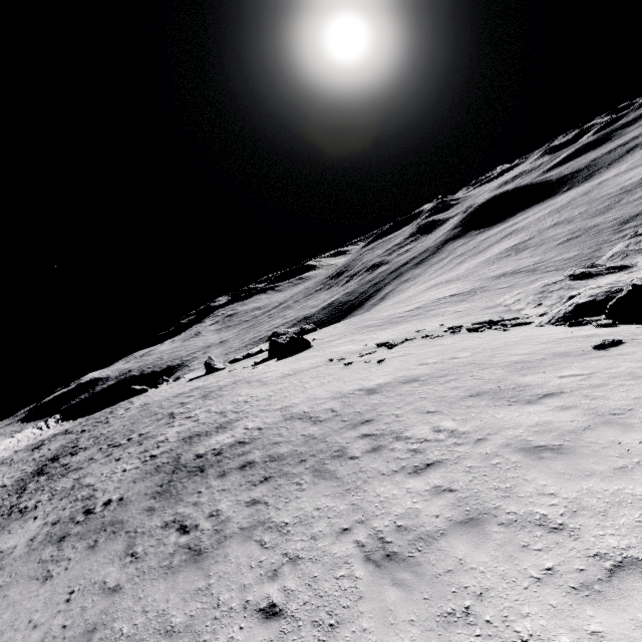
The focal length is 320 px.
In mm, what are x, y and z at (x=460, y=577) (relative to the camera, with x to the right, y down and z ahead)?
(2236, 4095, 5129)

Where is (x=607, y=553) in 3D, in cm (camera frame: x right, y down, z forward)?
(400, 325, 449)

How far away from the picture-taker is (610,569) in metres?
4.27

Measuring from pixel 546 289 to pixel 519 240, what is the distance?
5383cm

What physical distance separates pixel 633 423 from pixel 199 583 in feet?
34.2

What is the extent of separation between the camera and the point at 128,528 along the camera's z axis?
39.2ft

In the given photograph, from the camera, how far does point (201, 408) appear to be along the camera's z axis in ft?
82.4

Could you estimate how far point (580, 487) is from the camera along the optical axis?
5.80m

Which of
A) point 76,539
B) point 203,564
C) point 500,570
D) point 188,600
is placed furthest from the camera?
point 76,539

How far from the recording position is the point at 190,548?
360 inches

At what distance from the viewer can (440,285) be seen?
65.7m

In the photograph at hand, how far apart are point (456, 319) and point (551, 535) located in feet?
97.6

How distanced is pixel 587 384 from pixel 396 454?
5.78 m

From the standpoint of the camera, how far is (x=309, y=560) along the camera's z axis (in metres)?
6.83

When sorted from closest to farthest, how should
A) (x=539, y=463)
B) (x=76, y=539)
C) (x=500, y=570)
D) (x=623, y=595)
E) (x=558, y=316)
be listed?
1. (x=623, y=595)
2. (x=500, y=570)
3. (x=539, y=463)
4. (x=76, y=539)
5. (x=558, y=316)

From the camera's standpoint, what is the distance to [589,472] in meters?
6.03

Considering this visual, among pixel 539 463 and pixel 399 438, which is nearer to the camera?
pixel 539 463

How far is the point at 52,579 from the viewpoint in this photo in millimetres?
10906

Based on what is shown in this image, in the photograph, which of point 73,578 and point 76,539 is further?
point 76,539

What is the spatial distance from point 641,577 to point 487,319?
25.6m

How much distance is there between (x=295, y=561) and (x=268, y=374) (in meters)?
22.7

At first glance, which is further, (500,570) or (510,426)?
(510,426)

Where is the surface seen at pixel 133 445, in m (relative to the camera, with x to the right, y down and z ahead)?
(-13.41, 8.95, 23.02)
